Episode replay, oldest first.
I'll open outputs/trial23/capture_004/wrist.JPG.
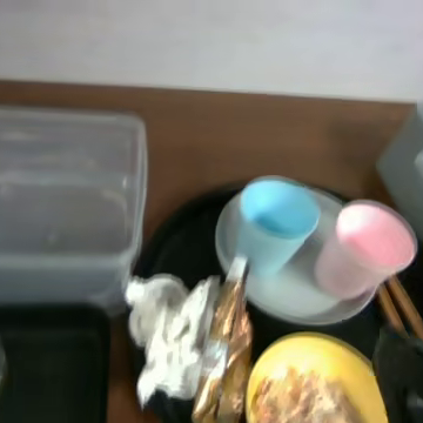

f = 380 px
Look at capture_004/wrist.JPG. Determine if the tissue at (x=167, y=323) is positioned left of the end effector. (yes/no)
yes
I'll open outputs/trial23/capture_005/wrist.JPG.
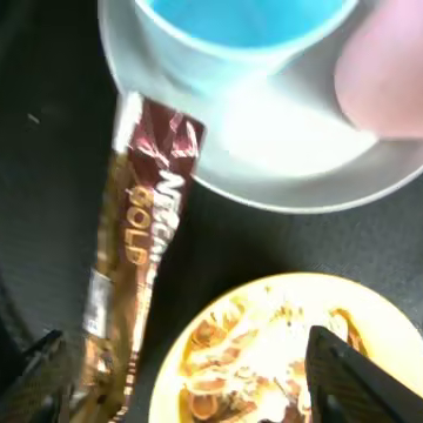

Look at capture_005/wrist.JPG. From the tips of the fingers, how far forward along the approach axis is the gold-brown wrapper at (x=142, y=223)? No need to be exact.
about 7 cm
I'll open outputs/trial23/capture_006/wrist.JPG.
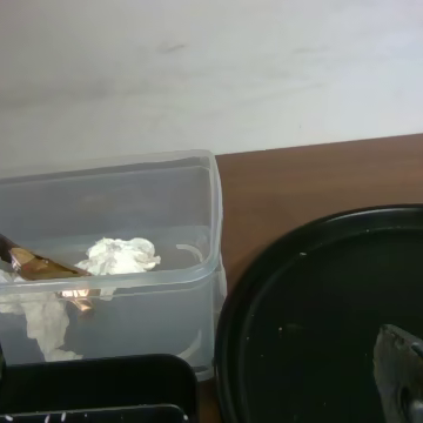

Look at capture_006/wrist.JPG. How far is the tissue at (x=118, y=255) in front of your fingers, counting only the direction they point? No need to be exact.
about 24 cm
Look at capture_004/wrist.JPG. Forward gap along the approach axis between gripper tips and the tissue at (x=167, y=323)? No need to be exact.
about 18 cm
